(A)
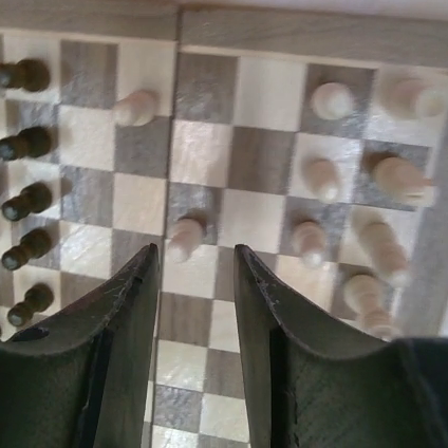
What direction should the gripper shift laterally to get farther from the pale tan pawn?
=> right
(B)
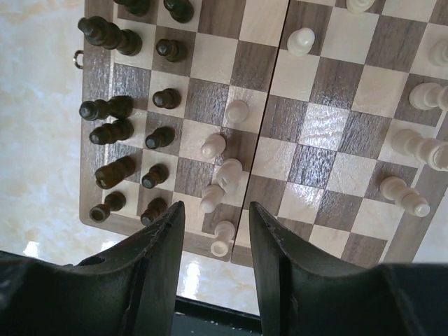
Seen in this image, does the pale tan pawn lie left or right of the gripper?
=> right
